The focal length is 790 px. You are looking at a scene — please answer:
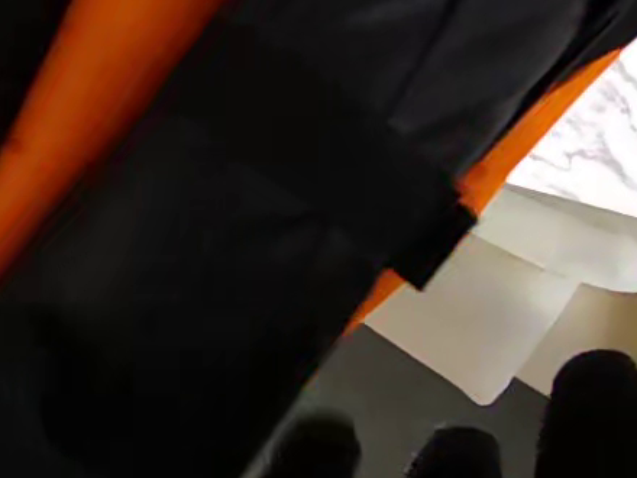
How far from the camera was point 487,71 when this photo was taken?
89 mm

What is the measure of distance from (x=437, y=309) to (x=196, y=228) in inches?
28.06

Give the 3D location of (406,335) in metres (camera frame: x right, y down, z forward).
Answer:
(0.088, 0.098, 0.784)

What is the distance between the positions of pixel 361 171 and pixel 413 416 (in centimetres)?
66.1

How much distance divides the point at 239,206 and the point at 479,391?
652mm

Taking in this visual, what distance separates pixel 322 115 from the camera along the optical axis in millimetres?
88

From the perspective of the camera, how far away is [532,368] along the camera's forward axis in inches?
27.43

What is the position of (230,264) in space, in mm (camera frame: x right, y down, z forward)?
(-10, 3, 89)

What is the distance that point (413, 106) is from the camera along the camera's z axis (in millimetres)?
88

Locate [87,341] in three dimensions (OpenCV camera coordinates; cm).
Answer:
(-2.6, 1.2, 9.1)

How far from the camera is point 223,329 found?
0.090m

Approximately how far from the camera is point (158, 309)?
90 millimetres

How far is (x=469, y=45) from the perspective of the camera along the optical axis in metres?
0.088

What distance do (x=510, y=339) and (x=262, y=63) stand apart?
26.40 inches

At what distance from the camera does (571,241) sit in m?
0.717

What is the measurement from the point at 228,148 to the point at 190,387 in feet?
0.090

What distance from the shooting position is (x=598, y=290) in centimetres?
71.2
